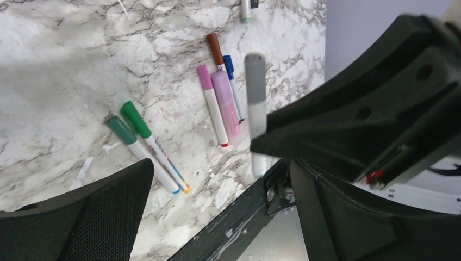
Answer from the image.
If the lens is focused on the grey cap located at [255, 60], should I tell the photographer to turn the focus nearer or farther to sharpen the green cap located at [129, 111]?
=> farther
If the two were slid sideways, each keeping its distance from the camera, until they overlapped in the picture, which of the green cap located at [129, 111] or the grey cap located at [255, 60] would be partly hidden?
=> the green cap
Trimming the picture strip by strip from its top, does the green cap located at [129, 111] survive longer than the blue cap located at [228, 61]?
=> yes
Suppose the image were accidentally flipped left-to-right. On which side of centre would the green cap located at [129, 111] then be, right or left?
=> right
